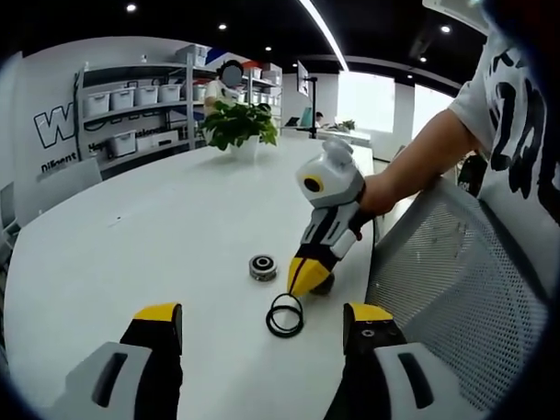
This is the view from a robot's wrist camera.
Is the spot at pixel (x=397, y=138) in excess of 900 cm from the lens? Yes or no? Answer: No.
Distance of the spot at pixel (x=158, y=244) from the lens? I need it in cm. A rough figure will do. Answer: 33 cm.
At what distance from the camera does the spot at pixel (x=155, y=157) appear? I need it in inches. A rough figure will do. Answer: 91 in.
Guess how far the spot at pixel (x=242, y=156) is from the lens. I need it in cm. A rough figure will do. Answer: 91 cm.
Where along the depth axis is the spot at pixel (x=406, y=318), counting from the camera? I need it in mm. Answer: 188 mm.
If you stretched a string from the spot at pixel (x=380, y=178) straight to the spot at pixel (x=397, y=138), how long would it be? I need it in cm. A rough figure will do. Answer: 563 cm.
